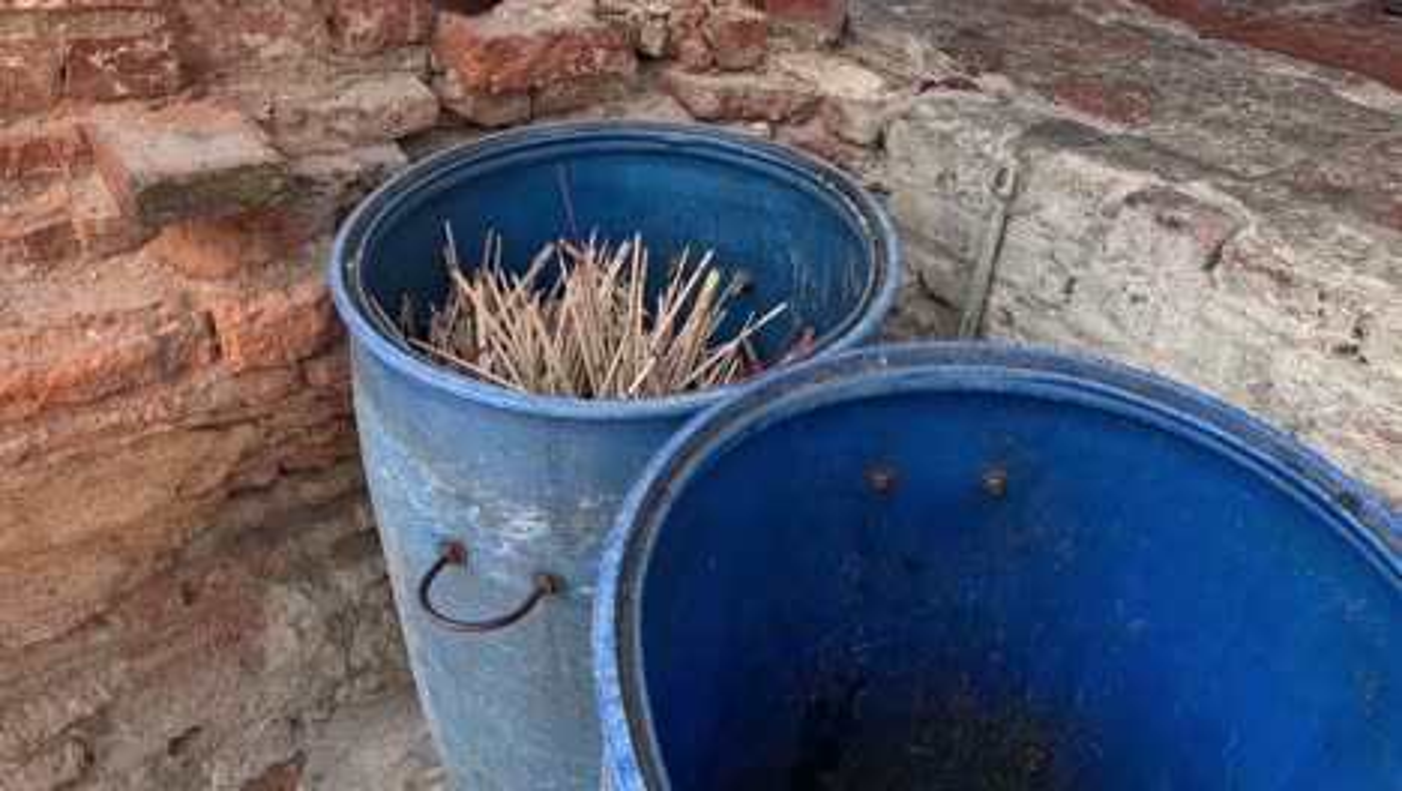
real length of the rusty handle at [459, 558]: 0.14 m
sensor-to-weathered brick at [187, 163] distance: 1.90 m
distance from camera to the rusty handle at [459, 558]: 1.87 m
